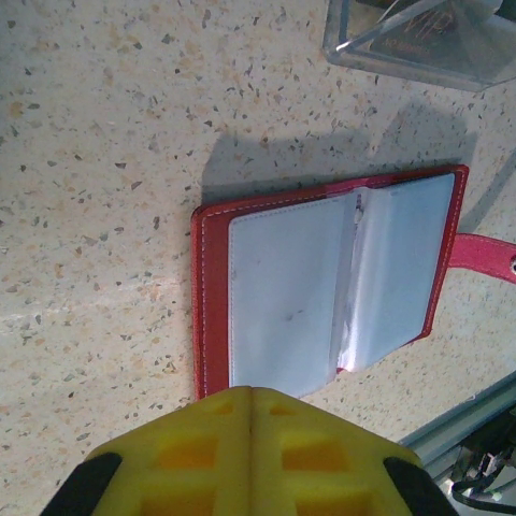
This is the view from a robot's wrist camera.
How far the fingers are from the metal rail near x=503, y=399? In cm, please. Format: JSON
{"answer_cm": 41.0}
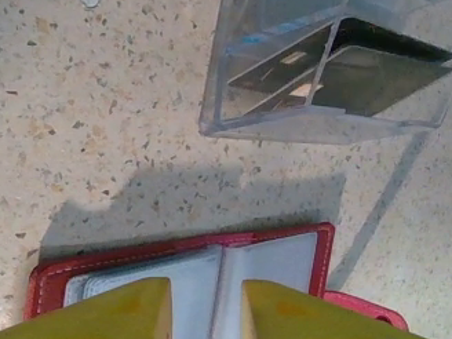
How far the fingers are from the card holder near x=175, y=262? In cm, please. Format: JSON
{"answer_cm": 10.2}
